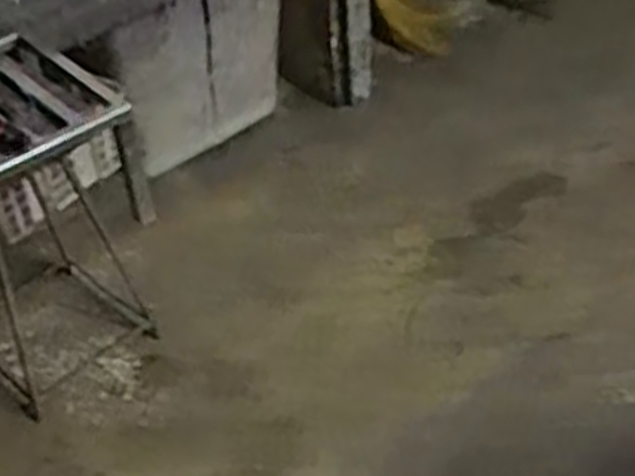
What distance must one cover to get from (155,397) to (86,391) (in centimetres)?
12.2

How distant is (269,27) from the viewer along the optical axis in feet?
7.156

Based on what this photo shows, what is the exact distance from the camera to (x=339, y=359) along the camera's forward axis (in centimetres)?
186.0

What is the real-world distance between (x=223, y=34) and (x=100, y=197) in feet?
1.369

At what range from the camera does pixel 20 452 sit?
1.645 metres

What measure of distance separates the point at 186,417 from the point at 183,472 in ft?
0.442

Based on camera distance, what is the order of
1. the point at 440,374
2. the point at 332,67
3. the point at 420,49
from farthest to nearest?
the point at 420,49
the point at 332,67
the point at 440,374

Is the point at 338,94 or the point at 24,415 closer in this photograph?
the point at 24,415

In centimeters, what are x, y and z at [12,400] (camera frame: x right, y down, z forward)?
(-52.5, 28.1, 173.2)

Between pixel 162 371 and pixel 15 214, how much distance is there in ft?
1.330

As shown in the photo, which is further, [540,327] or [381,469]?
[540,327]

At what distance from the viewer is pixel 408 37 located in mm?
2619

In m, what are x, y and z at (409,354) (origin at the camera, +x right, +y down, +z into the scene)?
(0.170, 0.215, 1.834)

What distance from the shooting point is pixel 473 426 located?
168.0 centimetres

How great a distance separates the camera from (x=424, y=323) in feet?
6.207

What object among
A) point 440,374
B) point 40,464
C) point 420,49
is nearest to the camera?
point 40,464

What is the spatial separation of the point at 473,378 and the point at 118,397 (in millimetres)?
627

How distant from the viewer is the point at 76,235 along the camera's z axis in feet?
6.176

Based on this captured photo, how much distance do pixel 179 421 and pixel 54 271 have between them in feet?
1.443

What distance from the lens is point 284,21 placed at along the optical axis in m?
2.261

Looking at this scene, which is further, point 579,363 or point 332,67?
point 332,67

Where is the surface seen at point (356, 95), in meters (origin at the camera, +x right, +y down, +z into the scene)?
(0.092, -0.337, 2.382)

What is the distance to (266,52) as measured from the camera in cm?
220.8
